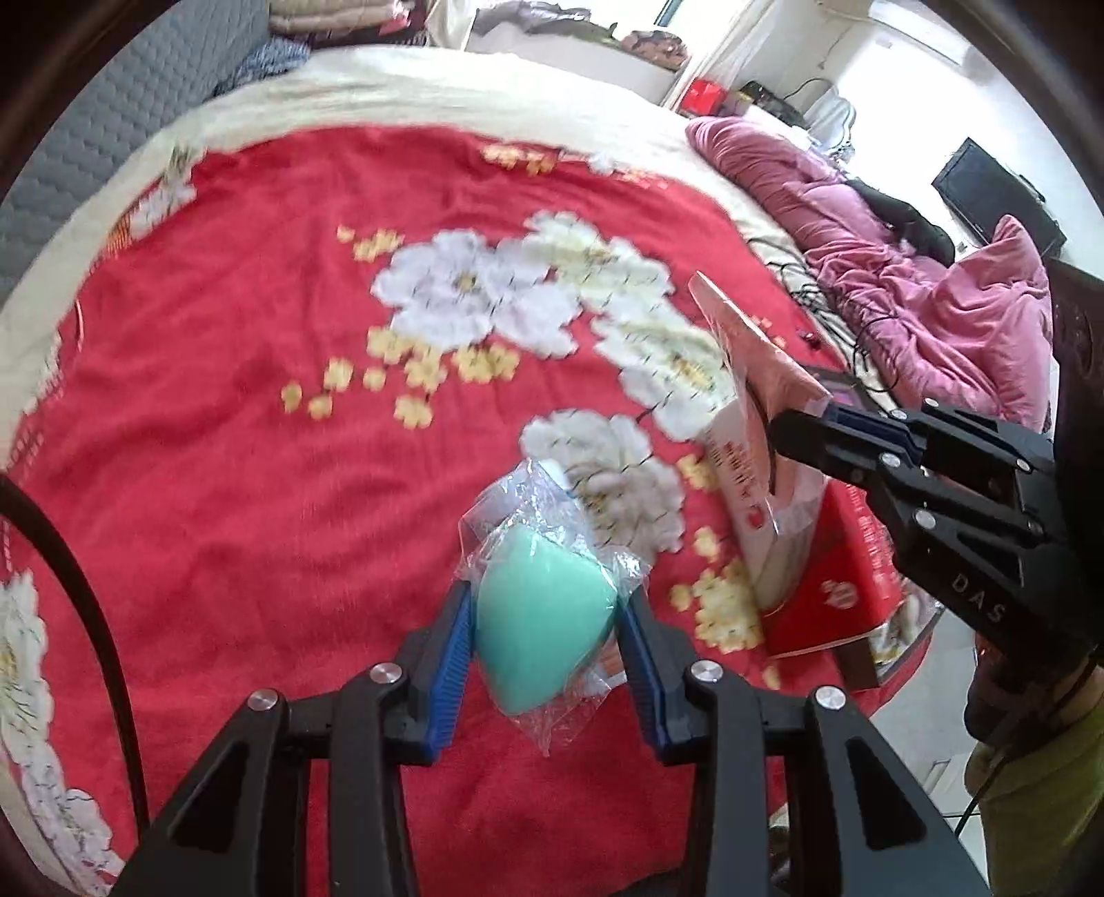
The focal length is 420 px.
i need the depth for the green sponge Estimated at 0.102 metres.
What would you say the width of the green sponge is? I'd estimate 0.033 metres.
Tell me the distance from the viewpoint to the red floral blanket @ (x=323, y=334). Its depth is about 0.236 metres.
